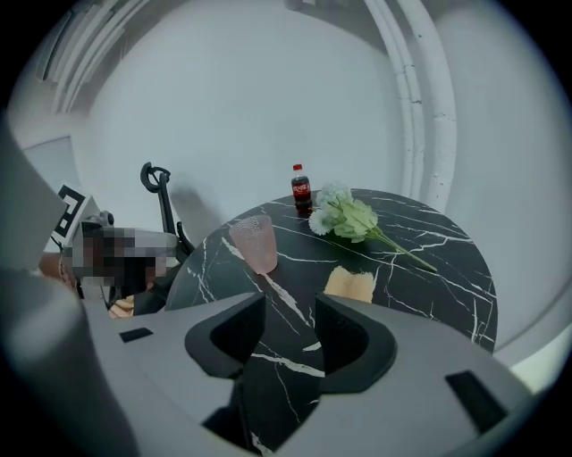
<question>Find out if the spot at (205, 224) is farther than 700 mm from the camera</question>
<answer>Yes</answer>
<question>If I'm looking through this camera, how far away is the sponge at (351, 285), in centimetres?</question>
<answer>16.9 cm, roughly.</answer>
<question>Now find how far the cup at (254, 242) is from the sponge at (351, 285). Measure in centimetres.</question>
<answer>approx 16.2 cm</answer>
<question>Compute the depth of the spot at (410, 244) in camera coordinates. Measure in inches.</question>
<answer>Its depth is about 9.0 in.</answer>
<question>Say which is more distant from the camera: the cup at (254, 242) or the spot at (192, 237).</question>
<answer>the spot at (192, 237)</answer>
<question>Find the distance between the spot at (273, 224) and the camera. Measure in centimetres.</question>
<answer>Looks like 43.7 cm.</answer>
